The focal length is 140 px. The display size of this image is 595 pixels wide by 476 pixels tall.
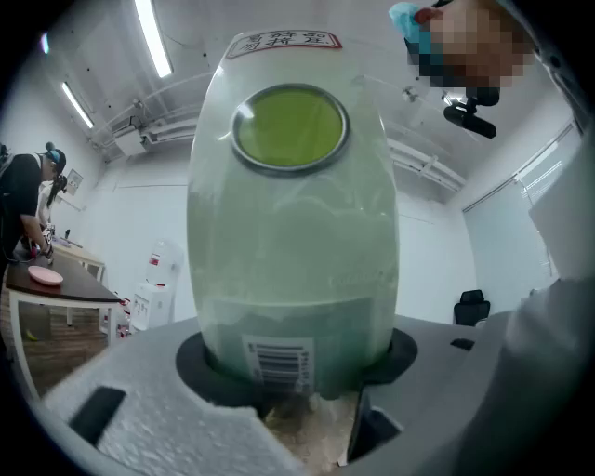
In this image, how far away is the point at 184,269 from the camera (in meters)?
1.206

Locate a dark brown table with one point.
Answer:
[89,289]

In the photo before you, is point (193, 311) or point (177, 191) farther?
point (177, 191)

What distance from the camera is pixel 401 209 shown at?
63.31 inches

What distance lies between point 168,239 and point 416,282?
286.9 cm

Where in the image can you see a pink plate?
(45, 276)

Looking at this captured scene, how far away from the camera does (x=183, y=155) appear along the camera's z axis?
1.772 metres

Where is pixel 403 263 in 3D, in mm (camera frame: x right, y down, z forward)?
(1205, 303, 1364)

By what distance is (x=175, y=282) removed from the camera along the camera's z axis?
1147 millimetres

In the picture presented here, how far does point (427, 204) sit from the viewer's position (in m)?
1.703

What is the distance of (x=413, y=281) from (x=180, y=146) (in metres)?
4.125

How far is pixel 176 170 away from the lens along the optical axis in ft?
5.451

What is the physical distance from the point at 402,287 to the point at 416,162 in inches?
63.78

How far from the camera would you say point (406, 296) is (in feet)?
4.116

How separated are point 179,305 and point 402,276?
7.747ft

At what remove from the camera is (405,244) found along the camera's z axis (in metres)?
1.443

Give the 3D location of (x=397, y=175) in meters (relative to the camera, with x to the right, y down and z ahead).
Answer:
(1.526, -0.953, 1.790)
